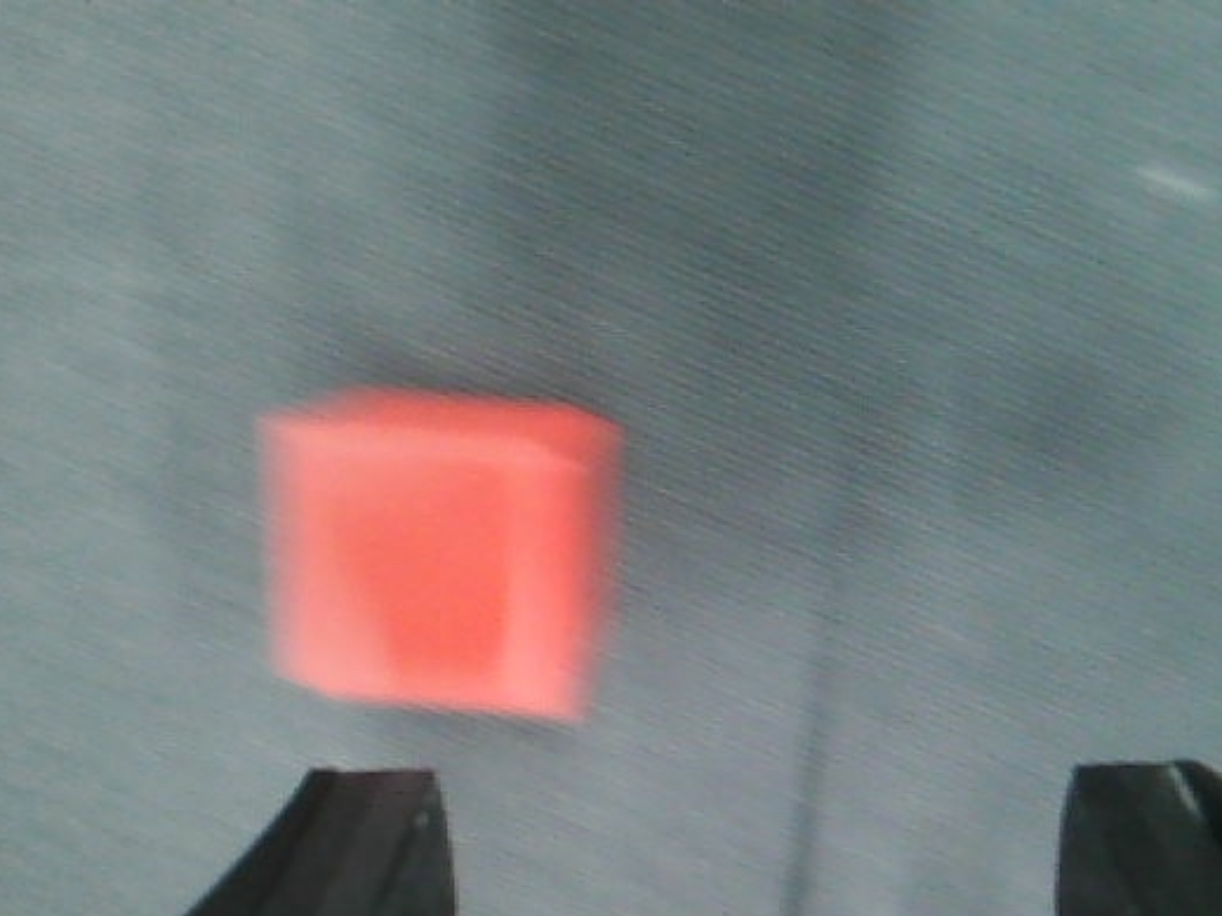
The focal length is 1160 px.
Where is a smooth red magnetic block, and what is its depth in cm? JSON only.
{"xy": [441, 523], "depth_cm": 14.2}
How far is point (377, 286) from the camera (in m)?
0.17
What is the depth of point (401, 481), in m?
0.14
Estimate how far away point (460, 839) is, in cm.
18.8
